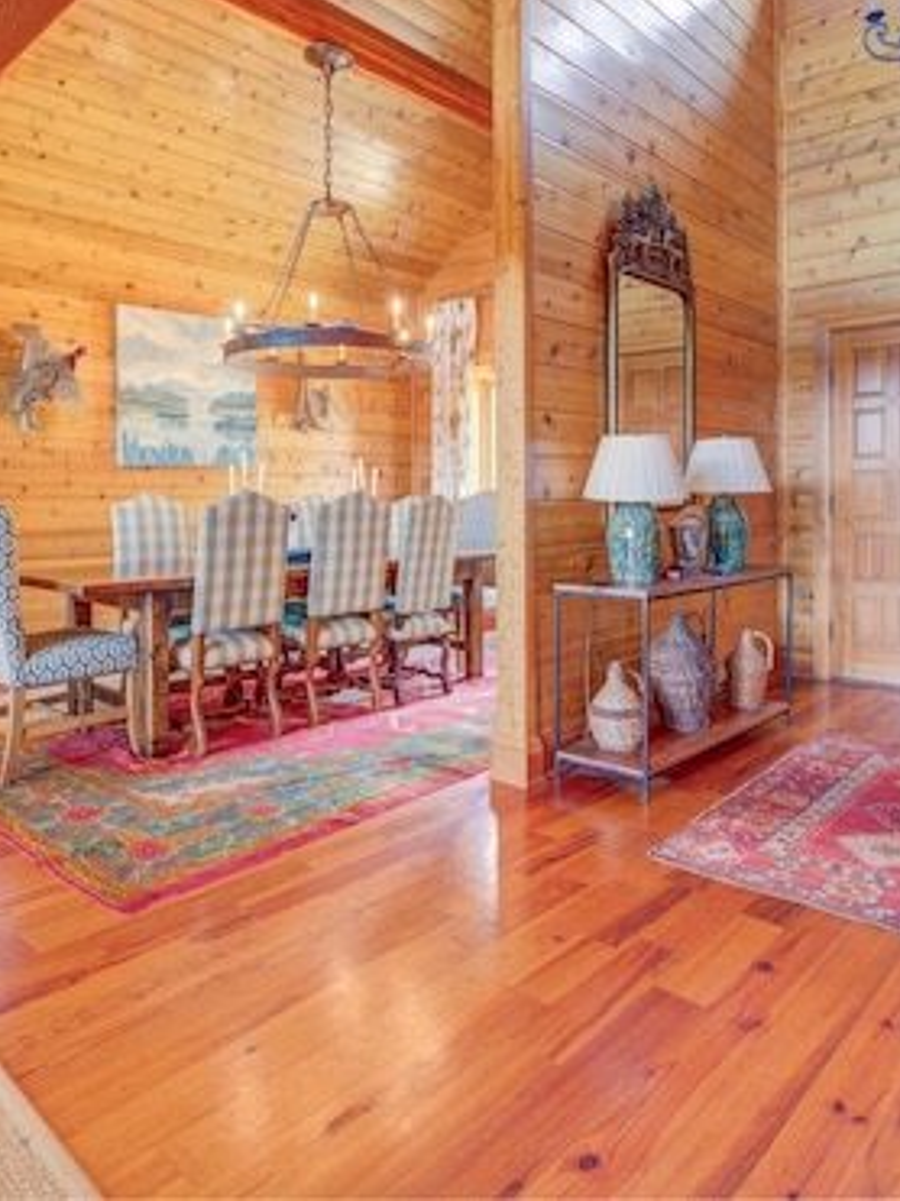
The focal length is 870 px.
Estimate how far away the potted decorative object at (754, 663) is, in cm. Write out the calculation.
Edges: (758, 629), (741, 711)
Actual span: about 38.2 cm
Apparent span = sqrt((758 - 741)^2 + (711 - 629)^2) = 84 px
Depth = focal length * actual span / apparent span = 870 * 38.2 / 84 = 395.6 cm
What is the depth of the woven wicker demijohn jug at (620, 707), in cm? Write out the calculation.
Edges: (618, 660), (618, 755)
Actual span: about 34.7 cm
Apparent span = 755 - 660 = 95 px
Depth = focal length * actual span / apparent span = 870 * 34.7 / 95 = 317.8 cm
